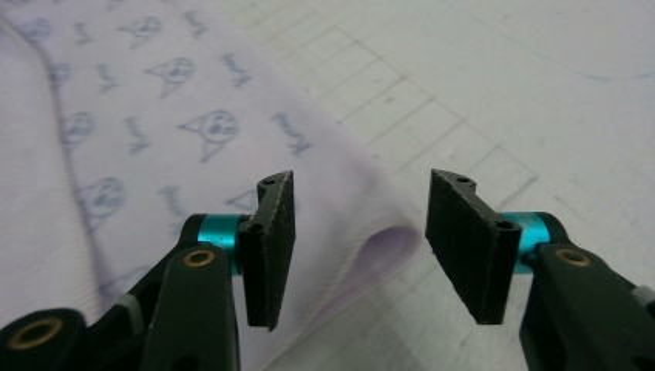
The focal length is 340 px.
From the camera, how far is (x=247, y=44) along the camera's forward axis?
0.635 ft

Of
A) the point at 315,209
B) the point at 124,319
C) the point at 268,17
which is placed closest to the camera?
the point at 124,319

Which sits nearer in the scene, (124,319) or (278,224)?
(124,319)

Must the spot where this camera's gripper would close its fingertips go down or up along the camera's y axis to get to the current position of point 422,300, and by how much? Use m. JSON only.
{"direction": "down", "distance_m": 0.034}

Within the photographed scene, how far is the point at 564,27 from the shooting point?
0.176 meters

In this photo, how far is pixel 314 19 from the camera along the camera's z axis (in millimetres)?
200

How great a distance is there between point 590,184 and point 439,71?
0.084 meters

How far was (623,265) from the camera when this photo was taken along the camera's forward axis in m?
0.117

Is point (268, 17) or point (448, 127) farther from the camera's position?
point (268, 17)

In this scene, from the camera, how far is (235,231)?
0.077m

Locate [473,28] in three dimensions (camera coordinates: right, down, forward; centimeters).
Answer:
(8.0, -8.5, 18.2)

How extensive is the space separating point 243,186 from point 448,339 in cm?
9.9

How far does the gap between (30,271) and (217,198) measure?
0.282 ft

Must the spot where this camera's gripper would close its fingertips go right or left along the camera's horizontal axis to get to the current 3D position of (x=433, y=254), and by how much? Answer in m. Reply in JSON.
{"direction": "right", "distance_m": 0.031}

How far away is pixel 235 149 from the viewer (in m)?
0.160

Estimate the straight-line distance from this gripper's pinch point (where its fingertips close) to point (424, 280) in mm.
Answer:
40

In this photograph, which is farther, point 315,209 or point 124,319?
point 315,209

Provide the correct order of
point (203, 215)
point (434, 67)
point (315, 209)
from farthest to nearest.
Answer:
1. point (434, 67)
2. point (315, 209)
3. point (203, 215)

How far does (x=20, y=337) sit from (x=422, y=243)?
0.107 meters

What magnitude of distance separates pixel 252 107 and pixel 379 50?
2.96 inches

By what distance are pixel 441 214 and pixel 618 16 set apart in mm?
174

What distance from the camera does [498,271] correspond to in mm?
71

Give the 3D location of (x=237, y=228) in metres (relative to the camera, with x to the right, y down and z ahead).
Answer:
(-0.021, 0.010, 0.078)

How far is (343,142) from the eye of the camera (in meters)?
0.151

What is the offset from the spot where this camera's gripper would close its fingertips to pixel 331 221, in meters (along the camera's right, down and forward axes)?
(-0.007, 0.007, 0.012)

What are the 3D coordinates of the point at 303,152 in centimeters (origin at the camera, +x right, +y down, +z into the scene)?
(-1.1, -1.5, 15.4)

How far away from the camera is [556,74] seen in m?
0.161
